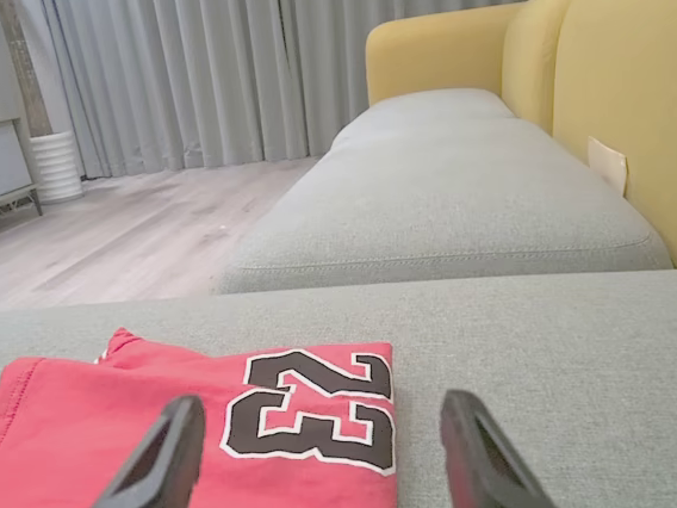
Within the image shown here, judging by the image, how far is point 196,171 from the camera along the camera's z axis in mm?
3967

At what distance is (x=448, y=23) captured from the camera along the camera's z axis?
2.85 meters

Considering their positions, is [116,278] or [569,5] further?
[116,278]

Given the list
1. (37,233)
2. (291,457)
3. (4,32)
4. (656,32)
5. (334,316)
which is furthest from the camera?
(4,32)

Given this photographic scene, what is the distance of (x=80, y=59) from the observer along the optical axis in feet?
13.17

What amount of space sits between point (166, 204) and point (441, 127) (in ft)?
6.28

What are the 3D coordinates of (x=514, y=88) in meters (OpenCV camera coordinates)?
(0.616, -0.570, 2.231)

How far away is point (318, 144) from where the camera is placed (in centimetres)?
397.1

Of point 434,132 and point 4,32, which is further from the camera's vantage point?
point 4,32

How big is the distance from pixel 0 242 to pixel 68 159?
968mm

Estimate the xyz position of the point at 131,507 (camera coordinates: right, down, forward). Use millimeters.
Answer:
(-28, 34, 73)

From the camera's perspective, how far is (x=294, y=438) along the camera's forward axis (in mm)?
233

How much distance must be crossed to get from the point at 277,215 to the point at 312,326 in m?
0.49

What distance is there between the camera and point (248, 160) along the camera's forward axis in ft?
13.35

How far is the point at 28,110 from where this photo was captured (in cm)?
346.0

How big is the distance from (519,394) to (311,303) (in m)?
0.20

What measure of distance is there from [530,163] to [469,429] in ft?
3.12

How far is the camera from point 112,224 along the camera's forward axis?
273.5 centimetres

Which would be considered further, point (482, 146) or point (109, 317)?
point (482, 146)

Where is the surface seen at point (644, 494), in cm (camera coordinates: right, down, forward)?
(12.5, 9.7, 22.9)

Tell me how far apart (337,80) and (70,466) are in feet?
12.47

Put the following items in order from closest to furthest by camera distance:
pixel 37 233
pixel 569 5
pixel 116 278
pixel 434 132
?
pixel 434 132 → pixel 569 5 → pixel 116 278 → pixel 37 233

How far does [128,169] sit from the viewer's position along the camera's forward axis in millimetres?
4198
